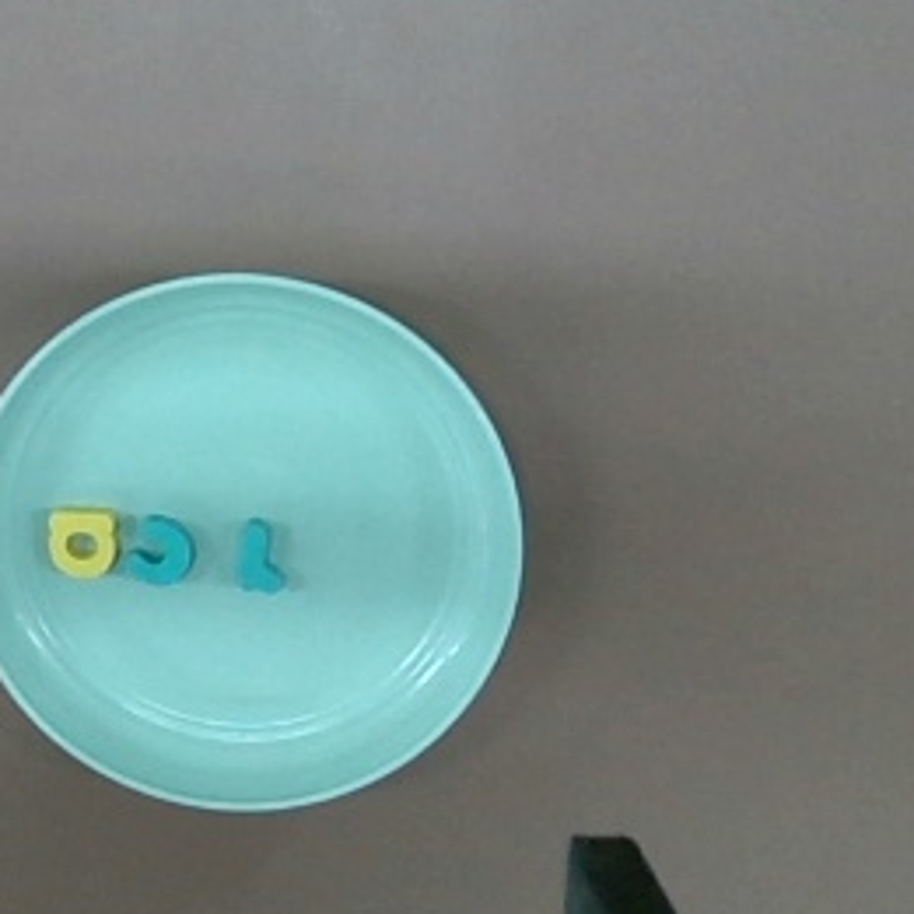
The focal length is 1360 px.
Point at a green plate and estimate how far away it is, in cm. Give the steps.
Pixel: (204, 407)
Edge pixels: (44, 347), (435, 738)
Size in pixels = sqrt((435 - 44)^2 + (738 - 347)^2) = 553 px
Physical size: about 19.8 cm
Depth = focal length * physical size / size in pixels = 1360 * 19.8 / 553 = 48.7 cm
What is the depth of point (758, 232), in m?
0.472
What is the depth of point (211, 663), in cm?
50.7
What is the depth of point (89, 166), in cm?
47.7
